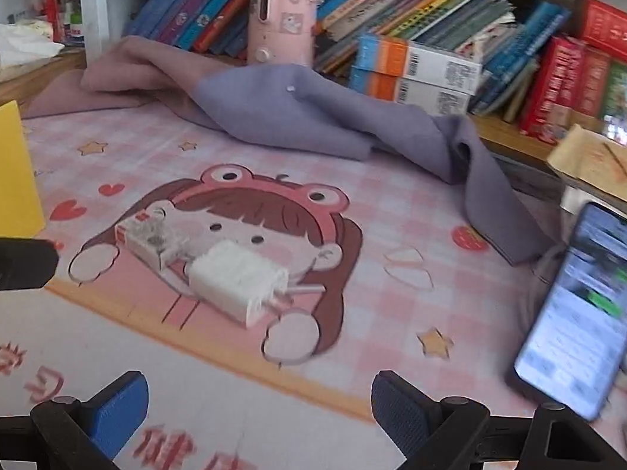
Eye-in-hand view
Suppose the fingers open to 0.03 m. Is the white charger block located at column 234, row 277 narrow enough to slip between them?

no

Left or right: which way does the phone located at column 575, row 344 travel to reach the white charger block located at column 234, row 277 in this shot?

left

